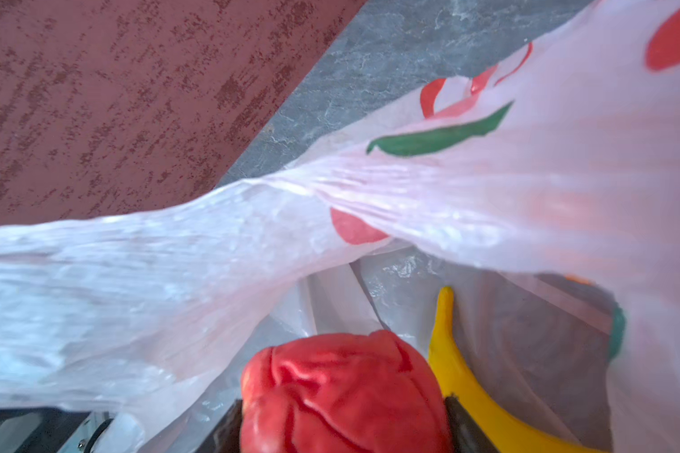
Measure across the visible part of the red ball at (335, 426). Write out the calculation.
True span: about 5.3 cm
Edges: (241, 426), (449, 426)
Apparent span = 449 - 241 = 208 px
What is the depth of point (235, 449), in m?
0.082
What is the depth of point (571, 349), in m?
0.170
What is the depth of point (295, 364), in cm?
8.0
